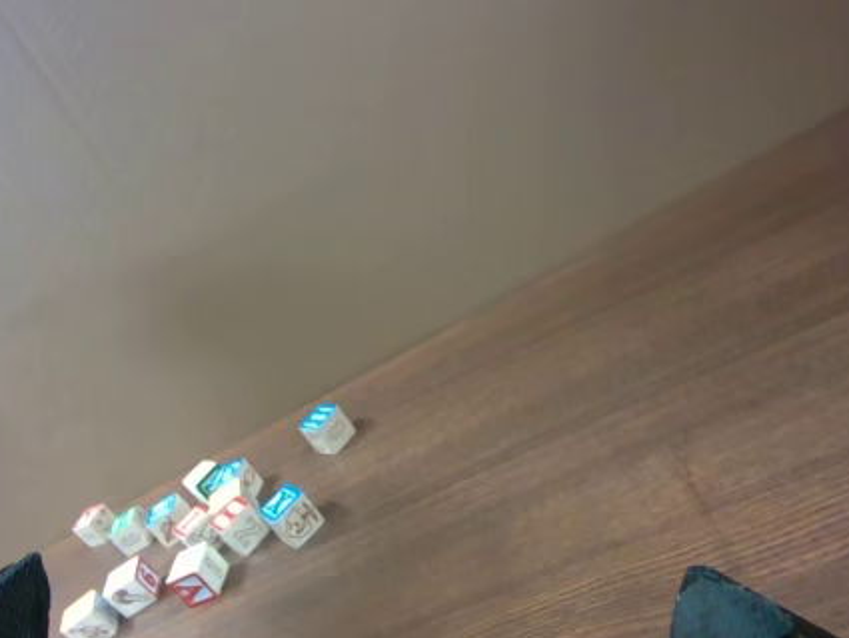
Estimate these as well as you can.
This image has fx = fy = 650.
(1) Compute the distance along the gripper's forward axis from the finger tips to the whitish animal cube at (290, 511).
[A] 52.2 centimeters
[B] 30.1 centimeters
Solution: B
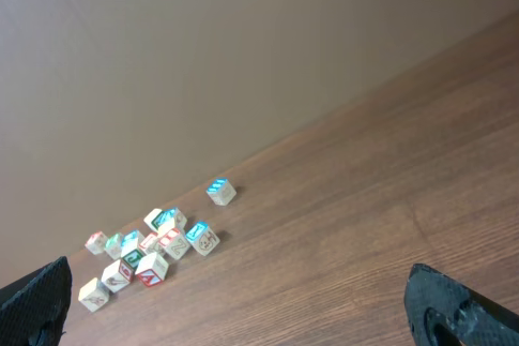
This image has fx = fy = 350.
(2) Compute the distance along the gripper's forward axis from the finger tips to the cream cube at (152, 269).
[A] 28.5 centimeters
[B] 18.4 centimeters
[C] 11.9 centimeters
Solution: A
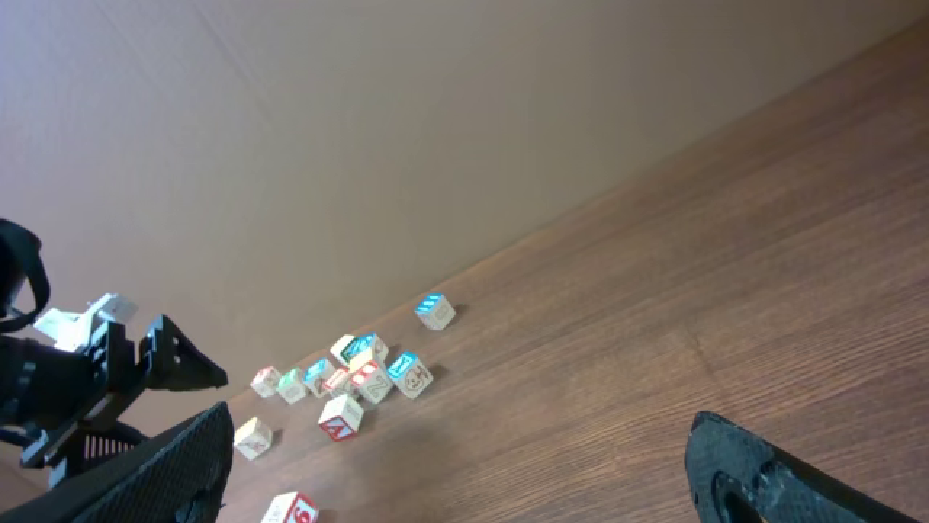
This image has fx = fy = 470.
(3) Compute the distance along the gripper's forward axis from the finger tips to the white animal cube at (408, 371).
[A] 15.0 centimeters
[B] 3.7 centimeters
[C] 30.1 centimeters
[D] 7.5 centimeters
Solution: C
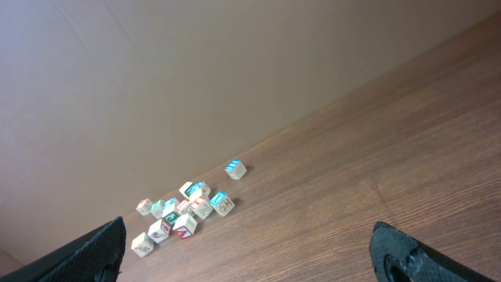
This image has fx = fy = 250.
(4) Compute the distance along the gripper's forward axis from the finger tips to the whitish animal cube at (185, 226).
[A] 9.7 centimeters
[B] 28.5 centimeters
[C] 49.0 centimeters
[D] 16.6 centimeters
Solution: B
